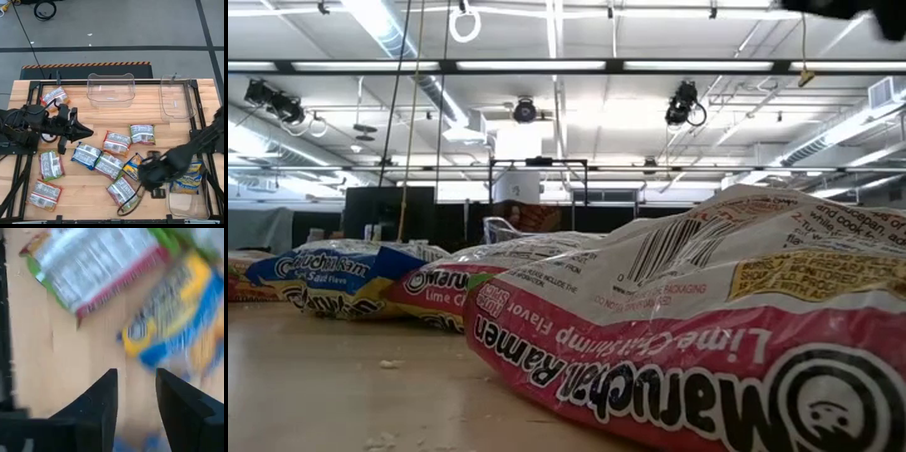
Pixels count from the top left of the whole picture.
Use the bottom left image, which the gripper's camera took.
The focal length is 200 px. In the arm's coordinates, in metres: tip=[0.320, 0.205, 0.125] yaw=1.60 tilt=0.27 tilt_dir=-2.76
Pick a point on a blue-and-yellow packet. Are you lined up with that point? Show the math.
Blue-and-yellow packet: at (183, 321)
Spot straight below the gripper: (139, 349)
Gap right in the picture ≈ 0.042 m
Gap up in the picture ≈ 0.028 m
Picture right, in the arm's axes = (cos(yaw), sin(yaw)) = (cos(1.60), sin(1.60)) = (-0.029, 1.000)
Picture up, in the arm's axes = (-sin(yaw), cos(yaw)) = (-1.000, -0.029)
Move = gap right * picture right + gap up * picture up = 0.042 * (-0.029, 1.000) + 0.028 * (-1.000, -0.029) = (-0.029, 0.041) m
New position = tip + move = (0.320, 0.205) + (-0.029, 0.041) = (0.291, 0.246) m
Distance to move = sqrt((-0.029)^2 + 0.041^2) = 0.050 m
Lined up (within 0.02 m)? 0.050 >= 0.02, so no
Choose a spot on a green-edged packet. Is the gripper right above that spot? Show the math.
Green-edged packet: at (96, 262)
Spot straight below the gripper: (139, 349)
Gap right in the picture ≈ -0.040 m
Gap up in the picture ≈ 0.081 m
Picture right, in the arm's axes = (cos(yaw), sin(yaw)) = (cos(1.60), sin(1.60)) = (-0.029, 1.000)
Picture up, in the arm's axes = (-sin(yaw), cos(yaw)) = (-1.000, -0.029)
Move = gap right * picture right + gap up * picture up = -0.040 * (-0.029, 1.000) + 0.081 * (-1.000, -0.029) = (-0.080, -0.042) m
New position = tip + move = (0.320, 0.205) + (-0.080, -0.042) = (0.240, 0.163) m
Distance to move = sqrt((-0.080)^2 + (-0.042)^2) = 0.090 m
Lined up (within 0.02 m)? 0.090 >= 0.02, so no
